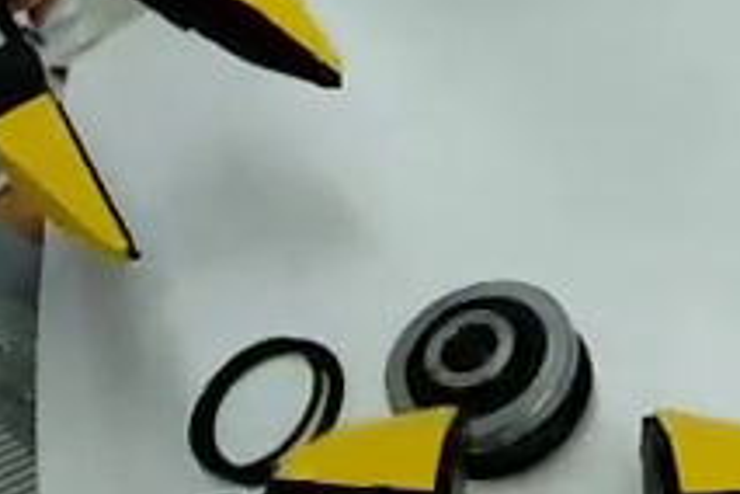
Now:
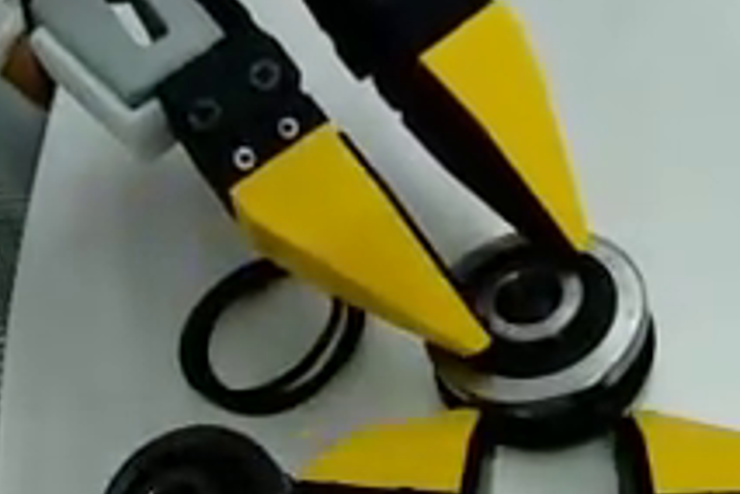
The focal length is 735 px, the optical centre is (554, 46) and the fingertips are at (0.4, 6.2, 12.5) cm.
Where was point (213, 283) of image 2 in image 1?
[212, 375]
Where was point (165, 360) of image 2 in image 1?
[178, 448]
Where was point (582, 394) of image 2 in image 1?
[523, 427]
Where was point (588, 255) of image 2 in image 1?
[520, 301]
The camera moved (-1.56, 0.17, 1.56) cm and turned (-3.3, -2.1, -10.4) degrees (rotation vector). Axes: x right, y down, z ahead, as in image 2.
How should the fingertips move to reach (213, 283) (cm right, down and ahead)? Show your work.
Match in image 1: (212, 375)
Lens distortion: too large to triangulate
Depth by eye ≈ 16.8 cm
Right of the camera ≈ -8.8 cm
Down from the camera ≈ 6.1 cm
From the fingertips = (right, down, depth) − fingertips = (-8.8, 6.1, 16.8) − (0.4, 6.2, 12.5) = (-9.2, -0.1, 4.3) cm
Would closing now pinch that exact spot? no
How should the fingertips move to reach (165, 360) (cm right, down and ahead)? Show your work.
Match in image 1: (178, 448)
Lens distortion: too large to triangulate
Depth by eye ≈ 14.8 cm
Right of the camera ≈ -9.4 cm
Down from the camera ≈ 7.6 cm
From the fingertips = (right, down, depth) − fingertips = (-9.4, 7.6, 14.8) − (0.4, 6.2, 12.5) = (-9.8, 1.4, 2.3) cm
Would closing now pinch that exact spot? no
